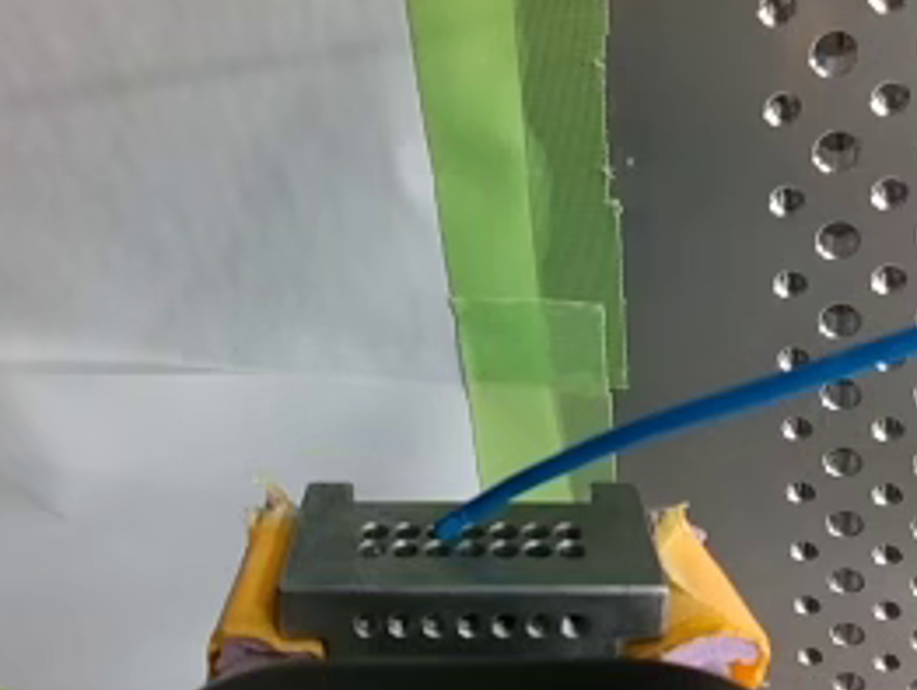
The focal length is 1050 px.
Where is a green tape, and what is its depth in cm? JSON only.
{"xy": [505, 8], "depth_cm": 22.0}
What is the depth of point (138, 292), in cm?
31.5
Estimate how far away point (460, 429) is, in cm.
29.2
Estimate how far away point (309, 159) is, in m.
0.260
